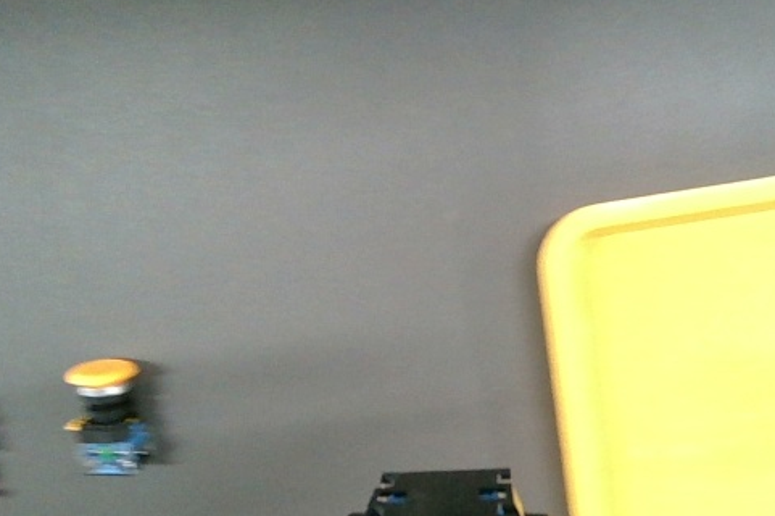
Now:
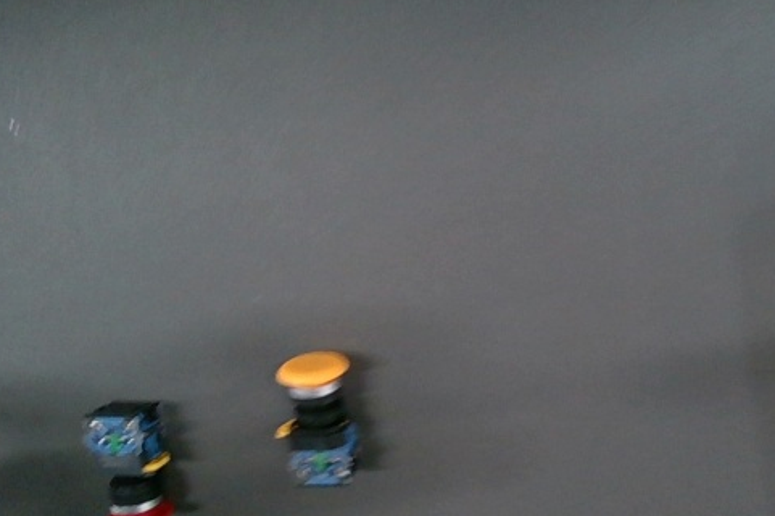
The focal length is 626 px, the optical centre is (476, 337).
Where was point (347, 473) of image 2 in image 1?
[132, 465]
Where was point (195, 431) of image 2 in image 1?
[5, 424]
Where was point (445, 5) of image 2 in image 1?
[218, 78]
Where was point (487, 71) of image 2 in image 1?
[253, 133]
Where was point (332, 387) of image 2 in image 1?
[122, 389]
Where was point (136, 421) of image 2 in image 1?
out of view
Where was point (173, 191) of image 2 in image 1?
out of view
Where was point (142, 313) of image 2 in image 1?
out of view
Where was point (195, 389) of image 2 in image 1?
[6, 387]
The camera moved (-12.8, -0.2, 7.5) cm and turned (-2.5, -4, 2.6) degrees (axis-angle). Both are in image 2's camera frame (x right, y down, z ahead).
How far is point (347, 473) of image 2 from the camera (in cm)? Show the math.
In image 1: (132, 465)
Lens distortion: small
Without the rotation = (132, 465) rotated by (2.5, 4, -2.6) degrees = (195, 447)
Parallax in x = 195 - 347 = -152 px
Pixels from centre = 195 - 476 = -281 px
Depth = (focal length · move right - pixels from centre · move ahead) / parallax = (626 · (-12.8) - (-281) · 7.5) / (-152) = (-8012.8 - (-2107.5)) / (-152) = -5905.3 / (-152) = 38.9 cm
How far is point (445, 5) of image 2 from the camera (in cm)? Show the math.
In image 1: (218, 78)
Lens distortion: small
Without the rotation = (218, 78) rotated by (2.5, 4, -2.6) degrees = (252, 64)
Parallax in x = 252 - 445 = -193 px
Pixels from centre = 252 - 476 = -224 px
Depth = (focal length · move right - pixels from centre · move ahead) / parallax = (626 · (-12.8) - (-224) · 7.5) / (-193) = (-8012.8 - (-1680)) / (-193) = -6332.8 / (-193) = 32.8 cm
